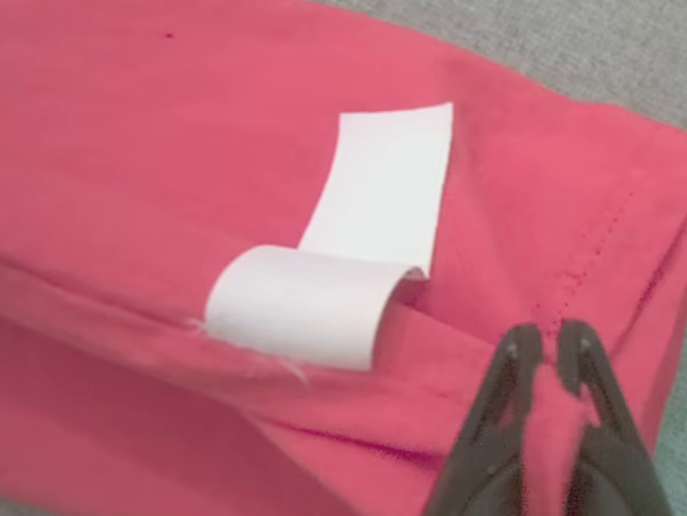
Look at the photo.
Is the point at column 547, row 424 or the point at column 11, row 342 the nearer one?
The point at column 547, row 424.

I want to know how far the point at column 135, row 63 is from the point at column 54, row 496.
9.7 cm.

i need the depth for the point at column 251, row 170
15.4 cm.

In the actual world, the point at column 251, row 170 is how far from the point at column 547, row 424?
9.7 cm.

At what distance from the camera does the point at column 520, row 65 appear?
17.3 cm.

How far is the point at column 11, row 342 from the point at column 184, row 73?
7.0 cm.

In this photo, does the point at column 135, row 63 lie less than 10 cm from the point the shot was taken from? Yes or no?
No.

How far into the scene is the point at column 54, row 496, counting from the camera?
15.2 cm.

